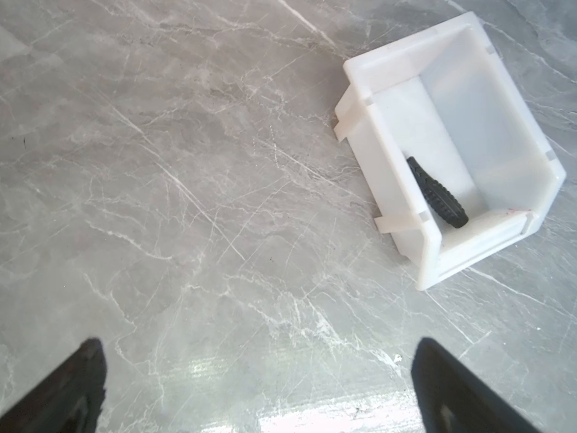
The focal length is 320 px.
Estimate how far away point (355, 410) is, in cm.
27.3
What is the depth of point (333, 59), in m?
0.338
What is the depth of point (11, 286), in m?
0.281
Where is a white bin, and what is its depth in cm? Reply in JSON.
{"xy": [432, 103], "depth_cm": 32.8}
